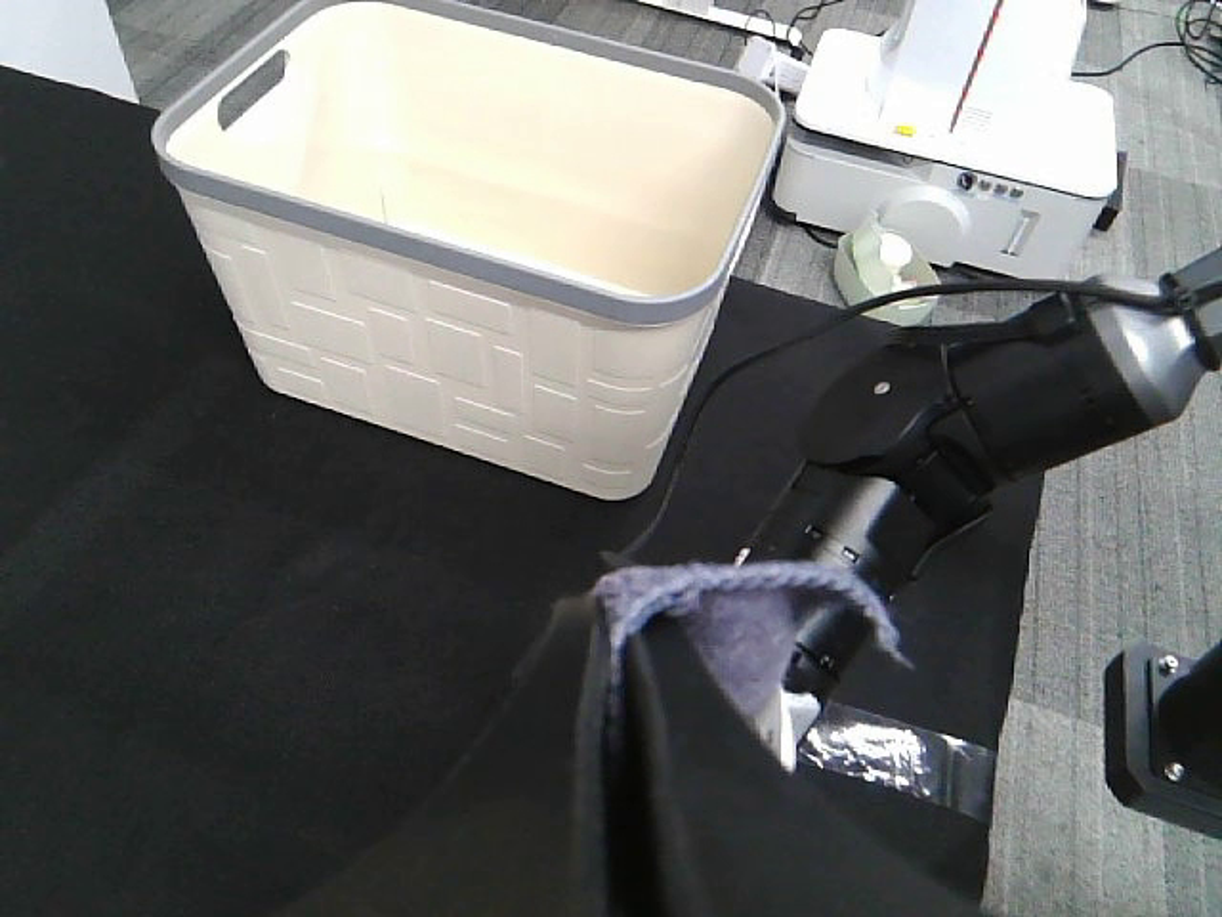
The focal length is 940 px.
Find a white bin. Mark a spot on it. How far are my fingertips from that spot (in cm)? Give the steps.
Where the fingertips would meet: pixel (606, 664), depth ~ 12.1 cm
White bin: pixel (472, 218), depth ~ 80.8 cm
Ahead = object depth - fingertip depth = 80.8 - 12.1 = 68.7 cm
Right of the fingertips ~ -11.5 cm
Down from the fingertips ~ -20.1 cm
Distance = sqrt(ahead**2 + right**2 + down**2) = sqrt(68.7**2 + (-11.5)**2 + (-20.1)**2) = 72.5 cm
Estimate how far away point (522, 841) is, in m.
0.068
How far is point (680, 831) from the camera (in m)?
0.069
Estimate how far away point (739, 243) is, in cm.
58.4
